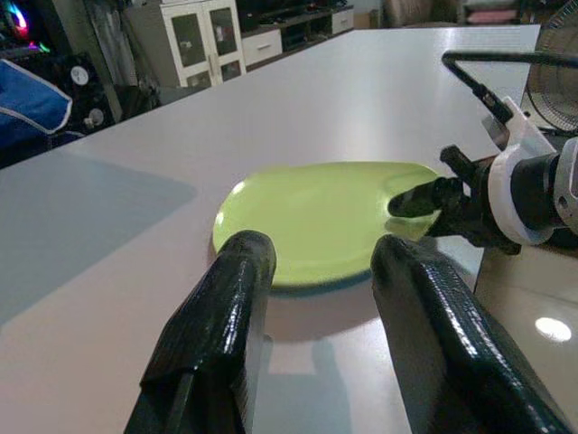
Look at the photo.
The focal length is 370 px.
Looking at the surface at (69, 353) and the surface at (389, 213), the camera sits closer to the surface at (69, 353).
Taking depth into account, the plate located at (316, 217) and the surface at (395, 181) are 3.6 in apart.
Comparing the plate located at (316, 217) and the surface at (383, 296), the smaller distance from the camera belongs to the surface at (383, 296).
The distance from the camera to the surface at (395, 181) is 15.0 in.
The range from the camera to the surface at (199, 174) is 19.0 in.
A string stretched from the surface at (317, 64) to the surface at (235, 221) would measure 28.8 in.
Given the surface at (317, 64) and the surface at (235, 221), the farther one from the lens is the surface at (317, 64).
